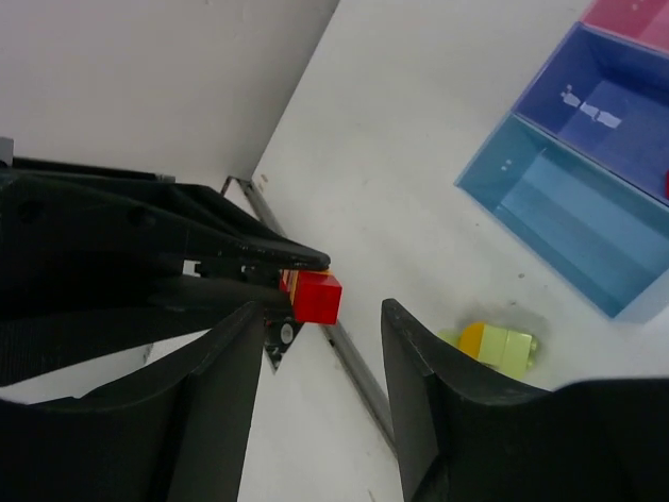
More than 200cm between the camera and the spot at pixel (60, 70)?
no
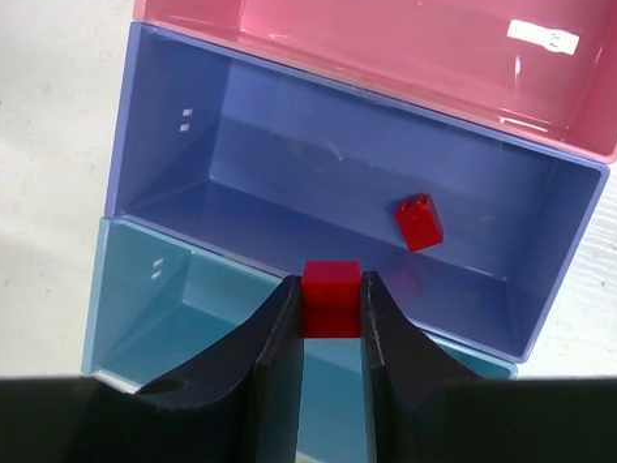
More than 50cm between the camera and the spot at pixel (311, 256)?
no
